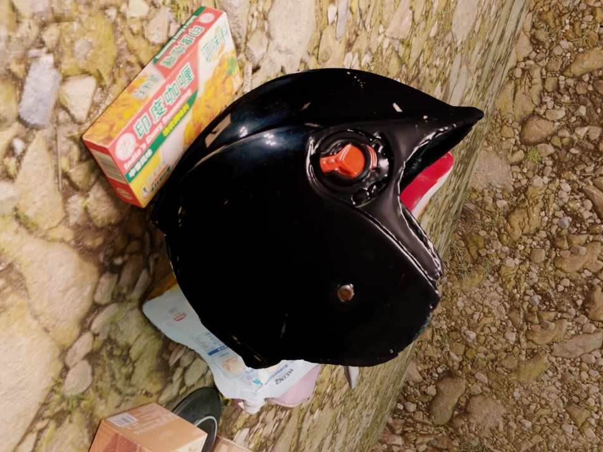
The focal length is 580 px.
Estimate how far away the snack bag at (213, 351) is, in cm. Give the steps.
Edge pixels: (144, 302), (303, 401)
Actual span ≈ 19.4 cm
Span in the image = √((303 − 144)² + (401 − 302)²) = 187 px
Distance from the camera = focal length × actual span ÷ span in the image = 580 × 19.4 ÷ 187 = 60.2 cm
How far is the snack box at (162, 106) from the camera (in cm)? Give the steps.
Edge pixels: (232, 39), (106, 177)
Actual span ≈ 15.1 cm
Span in the image = √((232 − 106)² + (177 − 39)²) = 187 px
Distance from the camera = focal length × actual span ÷ span in the image = 580 × 15.1 ÷ 187 = 46.8 cm
